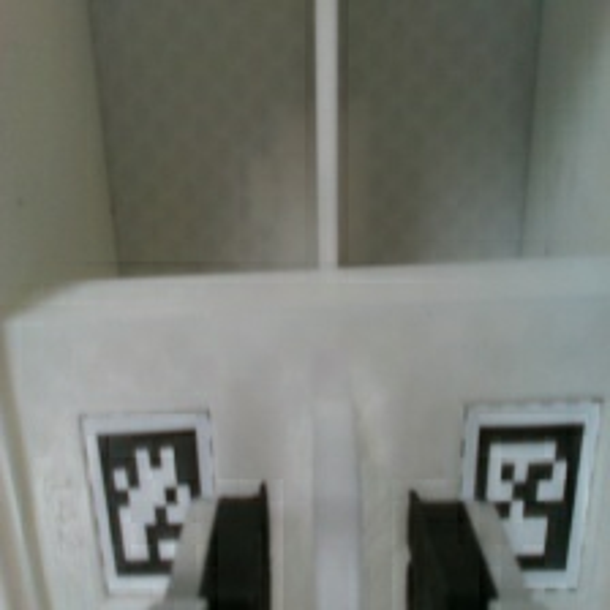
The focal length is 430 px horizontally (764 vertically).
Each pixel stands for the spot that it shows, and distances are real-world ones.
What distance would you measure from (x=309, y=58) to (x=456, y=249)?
2.17 inches

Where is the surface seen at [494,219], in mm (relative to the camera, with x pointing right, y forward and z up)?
(56, 130, 14)

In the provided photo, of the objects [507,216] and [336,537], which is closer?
[336,537]

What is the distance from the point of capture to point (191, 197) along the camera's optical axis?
0.13 metres

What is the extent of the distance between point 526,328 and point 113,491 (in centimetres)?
7.8

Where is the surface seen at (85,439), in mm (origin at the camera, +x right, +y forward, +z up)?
(-42, 81, -15)

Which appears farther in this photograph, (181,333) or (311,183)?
(311,183)

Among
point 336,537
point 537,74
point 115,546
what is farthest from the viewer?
point 537,74

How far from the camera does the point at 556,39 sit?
108 mm

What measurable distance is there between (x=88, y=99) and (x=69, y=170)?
15 millimetres

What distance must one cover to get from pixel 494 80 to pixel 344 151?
0.142 ft

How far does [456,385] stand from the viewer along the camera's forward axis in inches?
3.05

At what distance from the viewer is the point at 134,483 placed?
3.26 inches

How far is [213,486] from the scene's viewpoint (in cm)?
8.3

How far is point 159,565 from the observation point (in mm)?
87

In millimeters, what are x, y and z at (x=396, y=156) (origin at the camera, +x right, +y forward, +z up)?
(26, 126, 24)

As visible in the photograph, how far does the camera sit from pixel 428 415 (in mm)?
79

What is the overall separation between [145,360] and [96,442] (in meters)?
0.01

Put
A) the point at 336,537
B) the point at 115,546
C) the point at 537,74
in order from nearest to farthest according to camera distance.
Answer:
the point at 336,537, the point at 115,546, the point at 537,74

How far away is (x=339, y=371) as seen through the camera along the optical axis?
7.7cm

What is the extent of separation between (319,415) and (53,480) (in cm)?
4.9

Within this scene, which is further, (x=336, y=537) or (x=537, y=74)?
(x=537, y=74)

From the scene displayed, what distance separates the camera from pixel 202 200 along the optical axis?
0.414ft
